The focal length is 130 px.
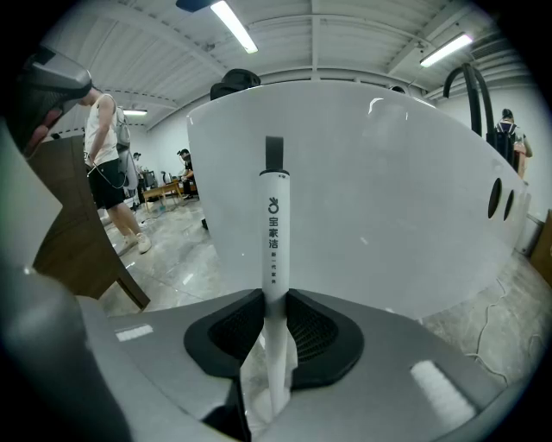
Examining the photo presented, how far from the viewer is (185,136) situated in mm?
2800

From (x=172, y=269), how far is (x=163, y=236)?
61.4 cm

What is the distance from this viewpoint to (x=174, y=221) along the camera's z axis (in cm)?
134.9

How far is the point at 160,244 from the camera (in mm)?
869

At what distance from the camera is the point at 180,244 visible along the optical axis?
0.853 meters

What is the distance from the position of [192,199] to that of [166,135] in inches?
105.28

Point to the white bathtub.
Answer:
(389, 172)

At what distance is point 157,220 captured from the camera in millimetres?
1460

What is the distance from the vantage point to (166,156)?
3087 mm

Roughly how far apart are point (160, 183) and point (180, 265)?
216.7 cm

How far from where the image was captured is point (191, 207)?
186.3cm

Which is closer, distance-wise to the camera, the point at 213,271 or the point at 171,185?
the point at 213,271

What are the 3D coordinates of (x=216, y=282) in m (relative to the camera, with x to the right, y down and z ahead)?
(-0.280, 0.277, 0.543)

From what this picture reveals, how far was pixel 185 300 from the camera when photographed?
0.442 metres

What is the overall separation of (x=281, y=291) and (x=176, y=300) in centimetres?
62.6

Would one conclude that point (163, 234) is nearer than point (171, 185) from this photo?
Yes

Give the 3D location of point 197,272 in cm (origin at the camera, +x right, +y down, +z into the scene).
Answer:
(-41.0, 25.9, 59.9)
